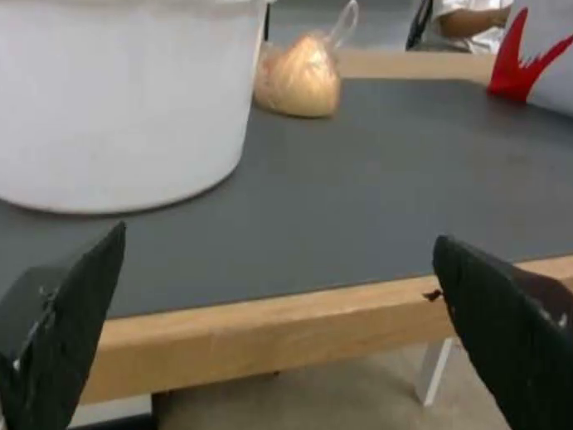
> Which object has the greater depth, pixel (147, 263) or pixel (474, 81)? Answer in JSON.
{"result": "pixel (474, 81)"}
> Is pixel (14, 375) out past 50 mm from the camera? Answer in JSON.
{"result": true}
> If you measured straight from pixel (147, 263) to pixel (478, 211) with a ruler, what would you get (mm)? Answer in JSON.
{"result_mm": 223}
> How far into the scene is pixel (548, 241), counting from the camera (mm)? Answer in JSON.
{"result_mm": 269}
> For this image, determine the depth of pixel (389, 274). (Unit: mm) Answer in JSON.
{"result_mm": 221}
